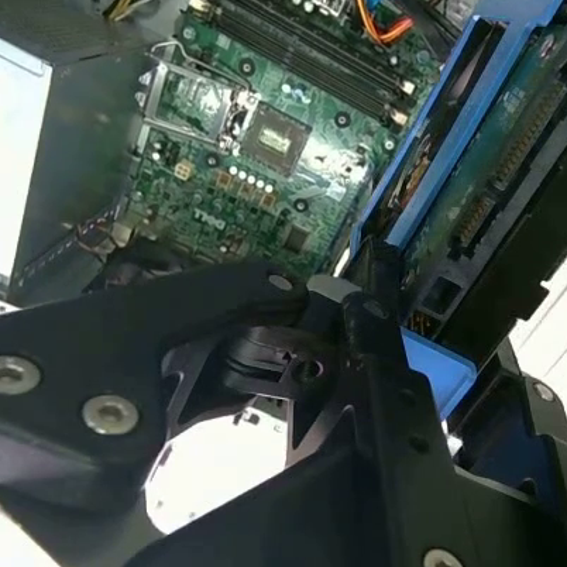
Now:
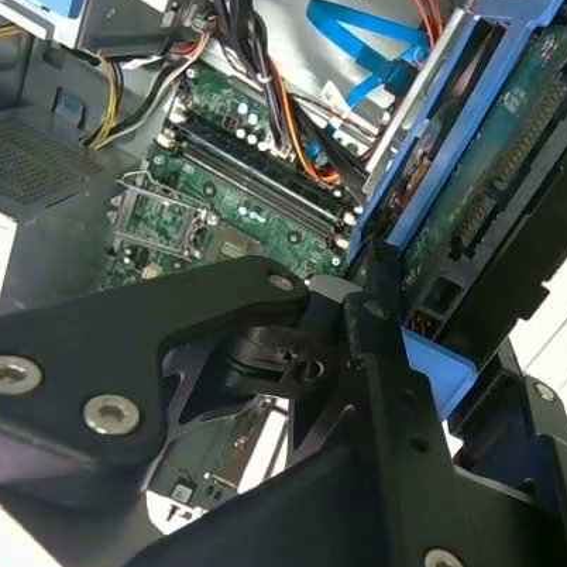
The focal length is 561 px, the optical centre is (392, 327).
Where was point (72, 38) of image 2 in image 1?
out of view
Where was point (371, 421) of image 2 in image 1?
on the gripper
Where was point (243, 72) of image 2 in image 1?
out of view
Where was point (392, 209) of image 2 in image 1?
on the gripper
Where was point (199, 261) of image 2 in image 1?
[236, 155]
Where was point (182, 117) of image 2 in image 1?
out of view
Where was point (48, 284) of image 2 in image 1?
[78, 171]
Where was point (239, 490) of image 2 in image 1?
hidden
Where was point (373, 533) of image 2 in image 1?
on the gripper
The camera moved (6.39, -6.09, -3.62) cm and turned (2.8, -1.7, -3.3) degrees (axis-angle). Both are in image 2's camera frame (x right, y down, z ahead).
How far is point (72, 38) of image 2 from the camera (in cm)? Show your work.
Match in image 1: out of view, so can't triangulate
Depth by eye ~ 26.1 cm
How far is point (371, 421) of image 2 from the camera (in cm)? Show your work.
Match in image 1: it moves with the camera, so can't triangulate
Depth by eye ~ 8.4 cm
